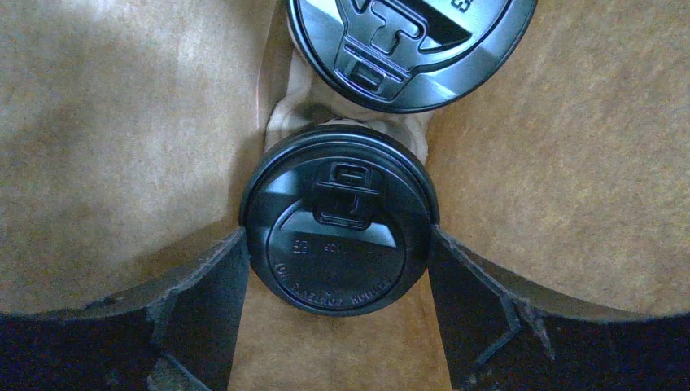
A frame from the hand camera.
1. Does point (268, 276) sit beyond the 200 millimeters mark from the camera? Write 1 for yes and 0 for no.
0
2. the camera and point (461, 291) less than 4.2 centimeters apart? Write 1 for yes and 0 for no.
0
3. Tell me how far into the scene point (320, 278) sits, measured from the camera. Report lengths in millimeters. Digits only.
150
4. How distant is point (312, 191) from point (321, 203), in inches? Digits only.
0.2
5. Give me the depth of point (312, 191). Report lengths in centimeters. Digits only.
13.7
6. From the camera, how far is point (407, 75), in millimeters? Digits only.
113
